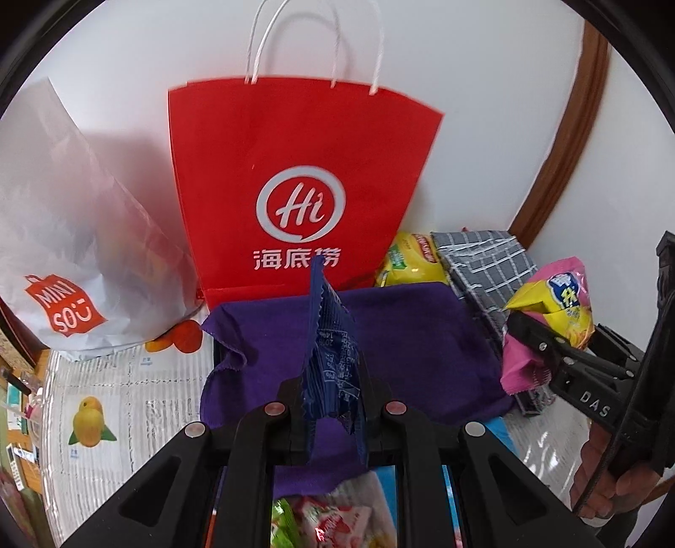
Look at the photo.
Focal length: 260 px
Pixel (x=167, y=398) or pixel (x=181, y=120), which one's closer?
pixel (x=181, y=120)
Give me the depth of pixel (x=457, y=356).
~31.3 cm
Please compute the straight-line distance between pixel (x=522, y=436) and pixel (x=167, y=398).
~44.9 cm
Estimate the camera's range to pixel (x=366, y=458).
~6.3 cm
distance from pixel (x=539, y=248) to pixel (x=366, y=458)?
~69.2 cm
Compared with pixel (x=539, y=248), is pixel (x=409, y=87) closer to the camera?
yes
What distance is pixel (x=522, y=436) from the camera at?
~24.2 cm
